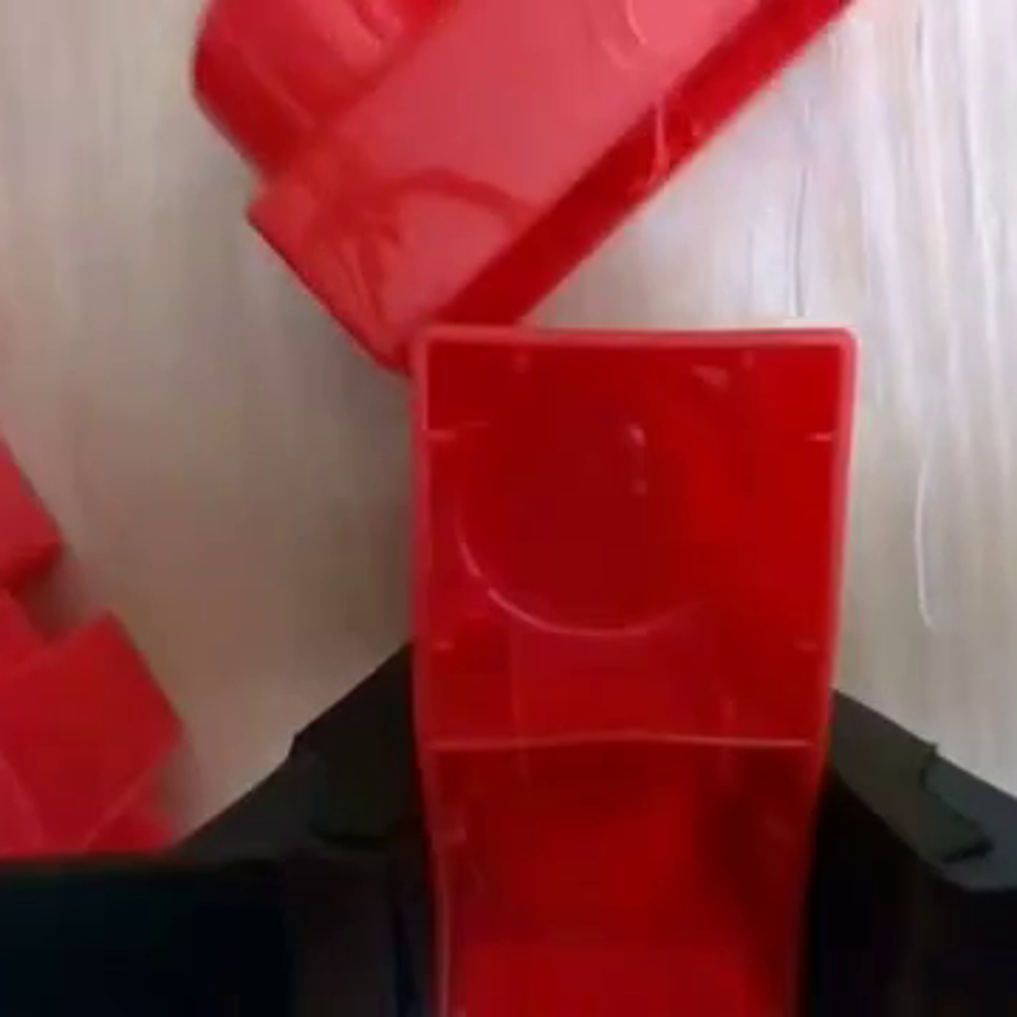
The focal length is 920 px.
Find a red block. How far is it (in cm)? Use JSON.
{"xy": [634, 456], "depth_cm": 6.8}
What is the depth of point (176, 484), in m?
0.111
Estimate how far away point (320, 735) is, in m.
0.077
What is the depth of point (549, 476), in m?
0.068
